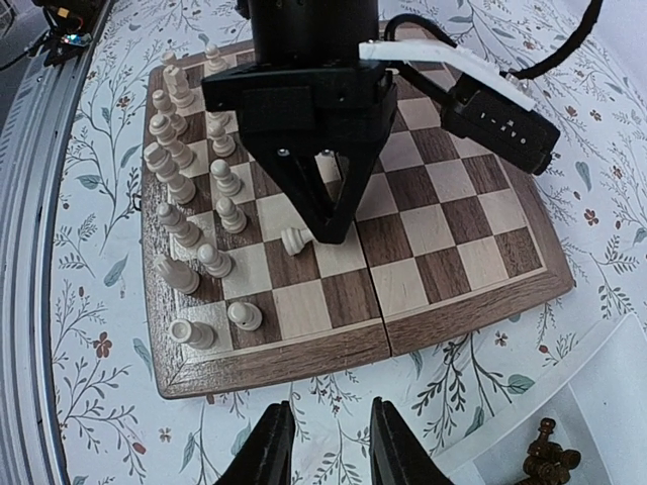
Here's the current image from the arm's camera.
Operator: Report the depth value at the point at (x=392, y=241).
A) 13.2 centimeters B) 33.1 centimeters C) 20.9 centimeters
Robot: C)
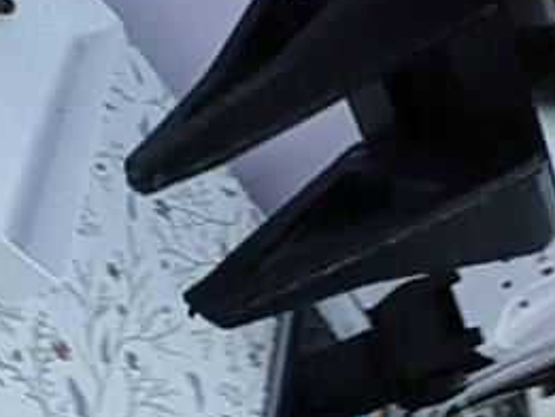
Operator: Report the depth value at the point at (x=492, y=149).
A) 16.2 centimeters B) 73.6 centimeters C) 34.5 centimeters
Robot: A)
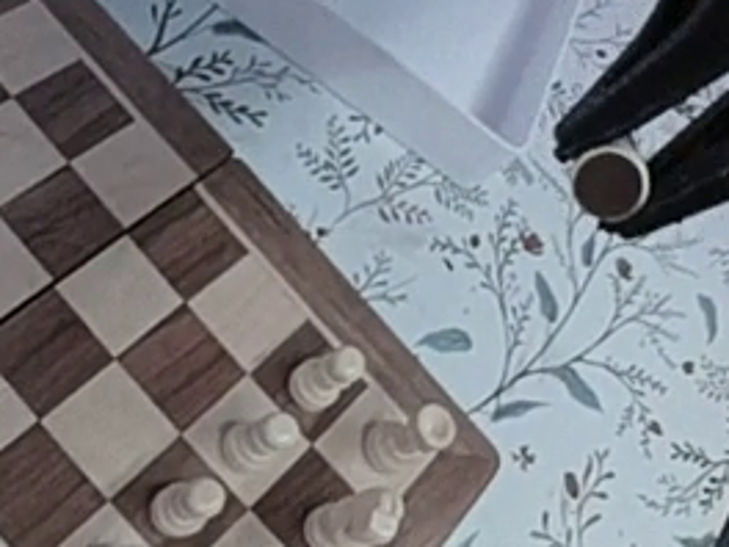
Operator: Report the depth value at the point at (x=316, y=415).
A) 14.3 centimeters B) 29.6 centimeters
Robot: B)
